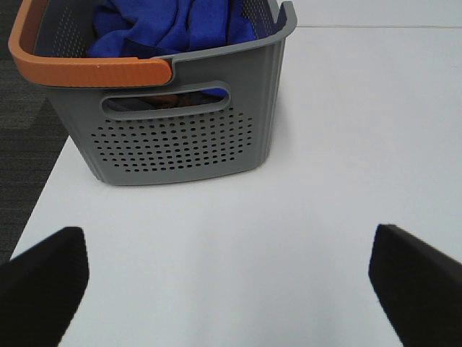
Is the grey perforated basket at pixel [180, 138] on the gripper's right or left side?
To grasp the grey perforated basket at pixel [180, 138], the jaws have to slide left.
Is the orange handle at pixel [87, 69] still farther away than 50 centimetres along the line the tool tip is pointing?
No
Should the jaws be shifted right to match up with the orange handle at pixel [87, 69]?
No
